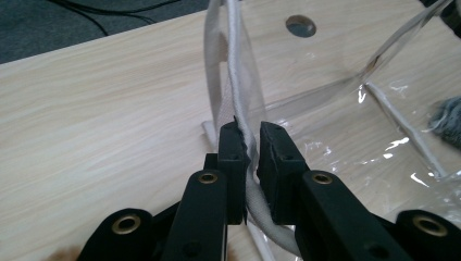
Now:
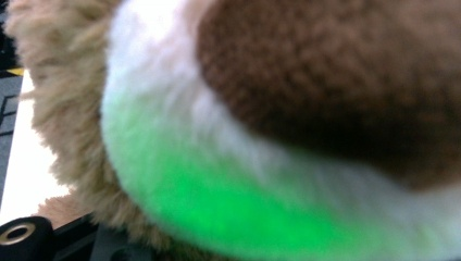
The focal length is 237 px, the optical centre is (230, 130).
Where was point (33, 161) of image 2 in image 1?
out of view
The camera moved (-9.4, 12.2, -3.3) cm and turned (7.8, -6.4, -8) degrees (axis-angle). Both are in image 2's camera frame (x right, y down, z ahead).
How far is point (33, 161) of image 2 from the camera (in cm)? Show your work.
Same point in image 1: out of view, so can't triangulate
Estimated depth ≈ 22.7 cm
